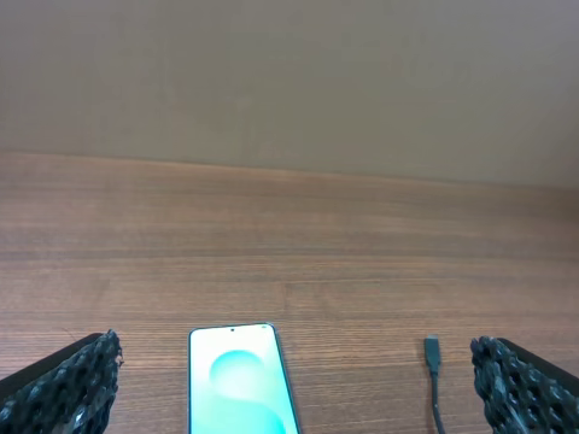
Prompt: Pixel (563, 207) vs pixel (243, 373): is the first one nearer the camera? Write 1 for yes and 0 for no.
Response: 0

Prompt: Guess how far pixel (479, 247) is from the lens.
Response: 49.5 centimeters

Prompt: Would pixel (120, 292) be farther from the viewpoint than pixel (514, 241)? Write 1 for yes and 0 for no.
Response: 0

